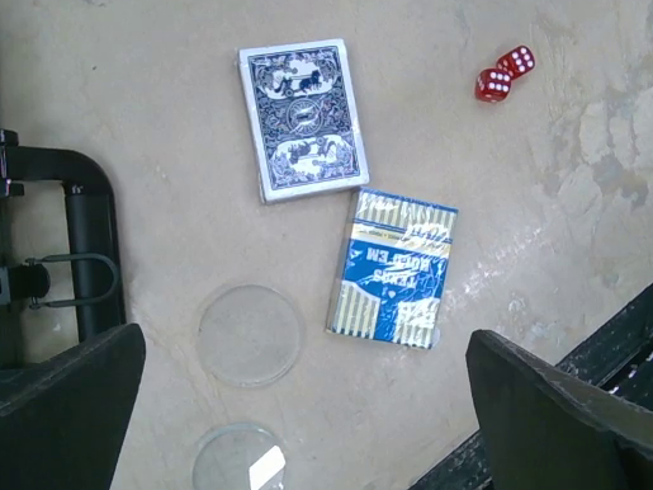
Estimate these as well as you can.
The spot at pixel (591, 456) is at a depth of 8.0 cm.
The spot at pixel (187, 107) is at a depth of 33.6 cm.
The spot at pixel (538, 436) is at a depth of 9.9 cm.
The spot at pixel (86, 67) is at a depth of 32.6 cm.
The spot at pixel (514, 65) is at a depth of 35.6 cm.
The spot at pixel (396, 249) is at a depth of 33.9 cm.
